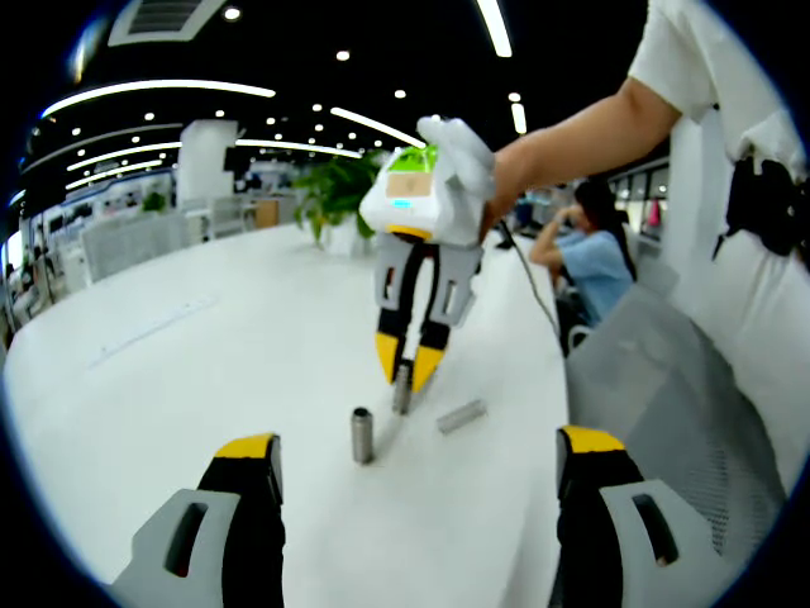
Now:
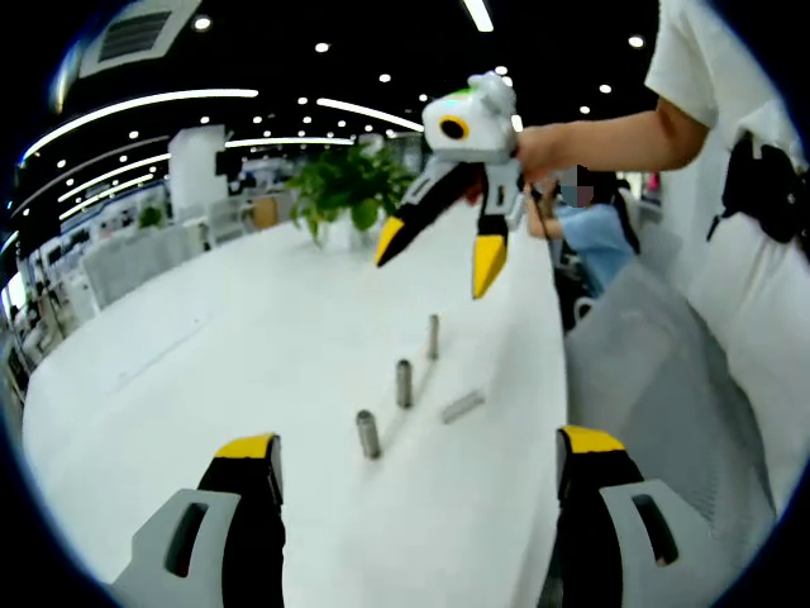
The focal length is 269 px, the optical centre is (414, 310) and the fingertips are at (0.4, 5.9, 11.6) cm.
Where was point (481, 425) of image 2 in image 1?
[479, 437]
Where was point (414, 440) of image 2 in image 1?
[411, 447]
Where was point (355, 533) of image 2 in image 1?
[347, 534]
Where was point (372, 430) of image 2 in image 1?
[368, 429]
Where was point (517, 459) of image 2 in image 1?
[517, 473]
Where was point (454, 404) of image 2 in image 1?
[453, 414]
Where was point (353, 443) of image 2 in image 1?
[348, 442]
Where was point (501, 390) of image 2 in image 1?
[501, 404]
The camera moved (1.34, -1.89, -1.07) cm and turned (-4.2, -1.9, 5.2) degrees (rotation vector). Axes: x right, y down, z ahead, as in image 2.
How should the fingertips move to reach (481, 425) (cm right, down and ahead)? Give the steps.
Match in image 1: (479, 437)
Lens distortion: too large to triangulate
Depth ≈ 24.4 cm
Right of the camera ≈ 6.6 cm
Down from the camera ≈ 11.5 cm
From the fingertips = (right, down, depth) - fingertips = (6.6, 11.5, 24.4) - (0.4, 5.9, 11.6) = (6.2, 5.6, 12.8) cm
Between the fingers? no
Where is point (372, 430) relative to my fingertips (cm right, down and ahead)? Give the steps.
Match in image 1: (368, 429)
Lens distortion: small
With the camera's turn undone = (368, 429) rotated by (4.2, 1.9, -5.2) degrees = (388, 409)
Parallax in y = 409 - 430 = -21 px
Pixels from centre = 409 - 310 = 99 px
Depth = (focal length × move down - pixels from centre × move ahead) / parallax = (269 × (-1.89) - 99 × (-1.07)) / (-21) = (-508.41 - (-105.93)) / (-21) = -402.48 / (-21) = 19.2 cm
Right of the camera ≈ -3.2 cm
Down from the camera ≈ 9.2 cm
From the fingertips = (right, down, depth) - fingertips = (-3.2, 9.2, 19.2) - (0.4, 5.9, 11.6) = (-3.6, 3.3, 7.6) cm
Between the fingers? no
